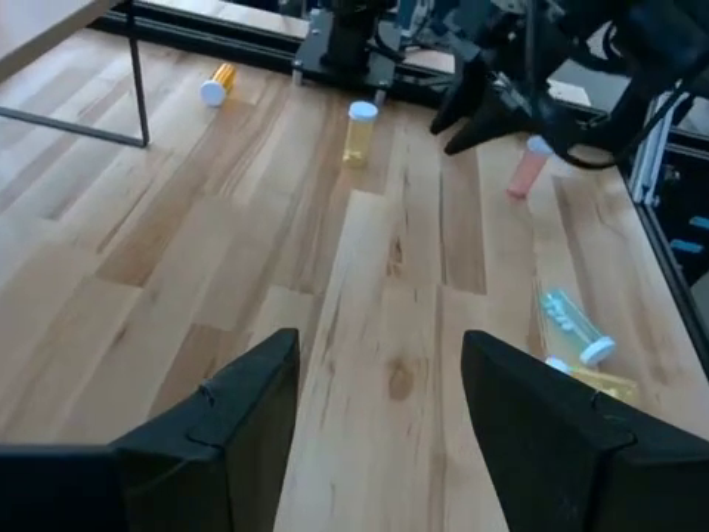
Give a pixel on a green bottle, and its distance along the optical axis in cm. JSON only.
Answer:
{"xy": [572, 325], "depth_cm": 38.7}

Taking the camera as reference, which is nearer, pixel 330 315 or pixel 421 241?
pixel 330 315

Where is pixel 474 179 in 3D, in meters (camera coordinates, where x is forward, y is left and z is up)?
(0.522, -0.130, 0.094)

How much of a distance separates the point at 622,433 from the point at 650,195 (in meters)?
0.583

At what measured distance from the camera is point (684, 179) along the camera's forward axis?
24.58 inches

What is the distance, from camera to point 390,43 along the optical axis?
0.612 meters

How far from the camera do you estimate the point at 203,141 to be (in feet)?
1.589

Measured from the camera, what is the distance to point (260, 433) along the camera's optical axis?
0.071 m

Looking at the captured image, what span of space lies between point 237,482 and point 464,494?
10.53 inches

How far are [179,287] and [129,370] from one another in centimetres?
7.4

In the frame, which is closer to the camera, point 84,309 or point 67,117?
point 84,309

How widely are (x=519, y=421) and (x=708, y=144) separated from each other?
726mm

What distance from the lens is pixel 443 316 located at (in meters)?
0.382

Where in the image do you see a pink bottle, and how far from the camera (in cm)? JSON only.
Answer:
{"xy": [528, 166], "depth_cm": 49.2}

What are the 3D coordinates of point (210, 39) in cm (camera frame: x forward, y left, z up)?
(60.8, 18.5, 29.0)

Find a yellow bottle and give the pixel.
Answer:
[594, 382]

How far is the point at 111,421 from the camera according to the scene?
28.0 centimetres

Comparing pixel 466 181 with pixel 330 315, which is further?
pixel 466 181

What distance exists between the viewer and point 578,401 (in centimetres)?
7.2

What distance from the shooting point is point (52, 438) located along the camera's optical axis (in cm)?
26.8
